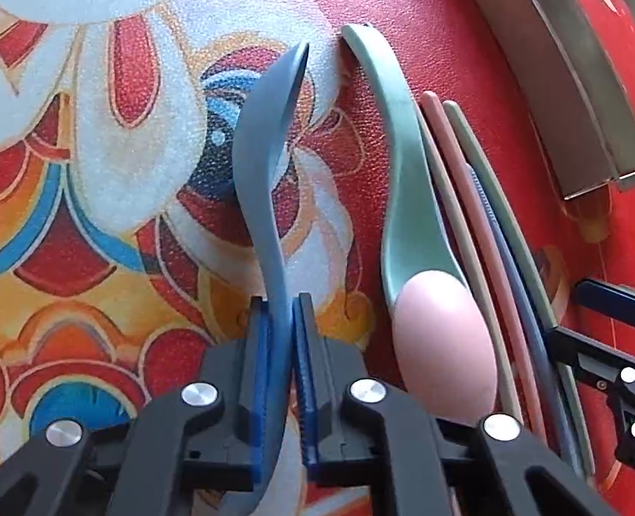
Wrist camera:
depth of the blue spoon at 268,147
A) 7.3cm
B) 12.6cm
B)
Please tell me the depth of point 57,192 as seen from the camera.
A) 6.0cm
B) 11.2cm
B)
Can you tell how far point 254,17 is from the camera?
A) 27.5cm
B) 15.6cm
B)
What depth would a depth sensor at the camera report for point 227,265?
A) 23.6cm
B) 13.3cm
B)
